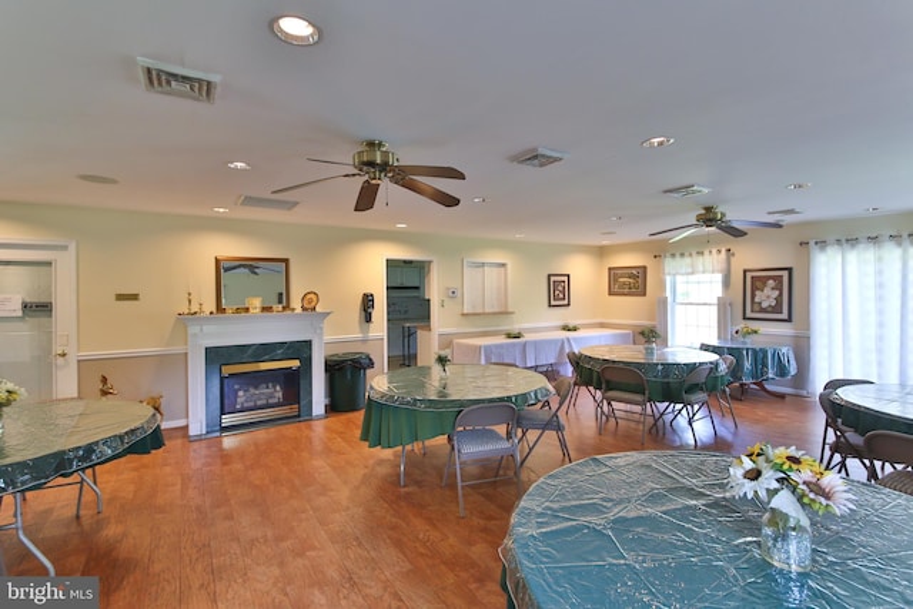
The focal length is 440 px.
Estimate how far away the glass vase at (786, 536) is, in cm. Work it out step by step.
Edges: (786, 514), (786, 570)
True size ≈ 14.7 cm
Size in pixels = 570 − 514 = 56 px
Distance from the camera = focal length × true size ÷ size in pixels = 440 × 14.7 ÷ 56 = 115.5 cm
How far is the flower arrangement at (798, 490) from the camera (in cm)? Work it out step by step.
Edges: (734, 458), (852, 508)
True size ≈ 34.6 cm
Size in pixels = √((852 − 734)² + (508 − 458)²) = 128 px
Distance from the camera = focal length × true size ÷ size in pixels = 440 × 34.6 ÷ 128 = 118.9 cm
